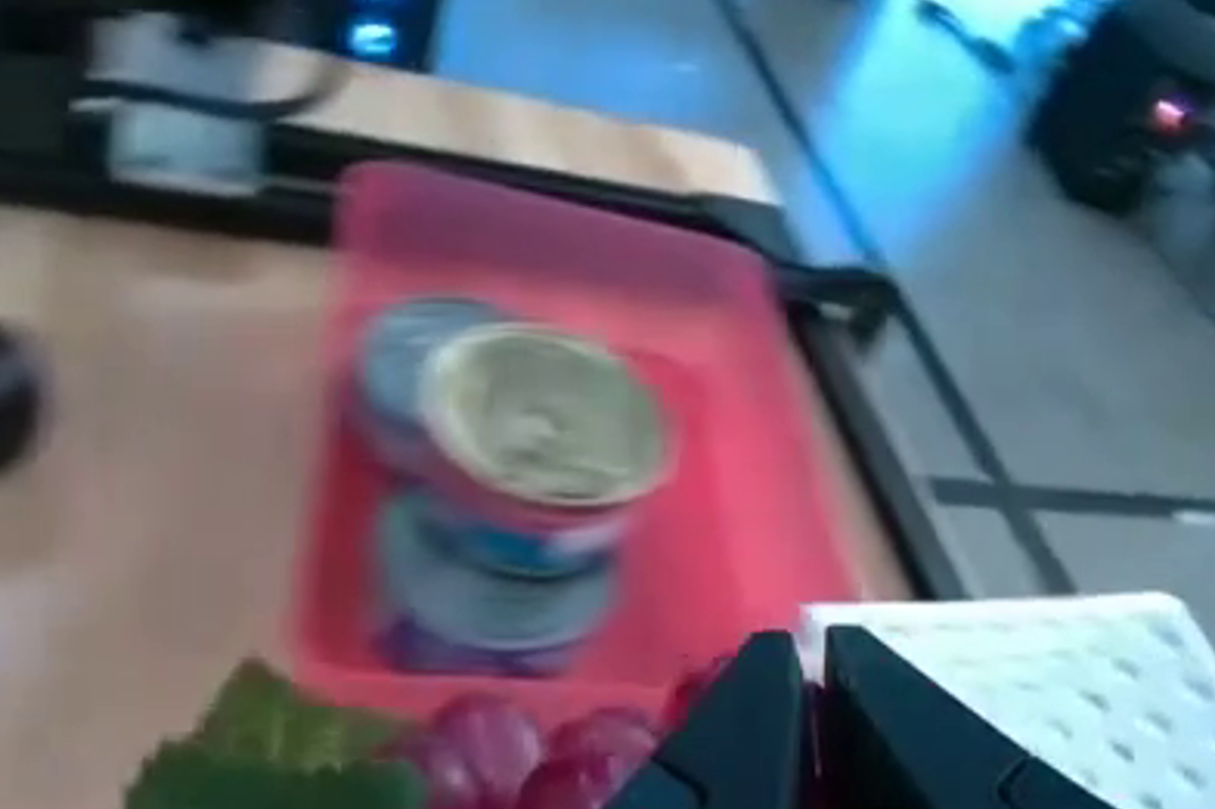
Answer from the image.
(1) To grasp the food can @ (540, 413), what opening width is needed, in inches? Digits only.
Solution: 3.1
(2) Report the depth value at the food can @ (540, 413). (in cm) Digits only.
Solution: 34.0
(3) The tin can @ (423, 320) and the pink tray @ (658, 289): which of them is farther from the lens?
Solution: pink tray
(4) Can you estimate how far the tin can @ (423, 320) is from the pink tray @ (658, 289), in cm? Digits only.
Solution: 12.5
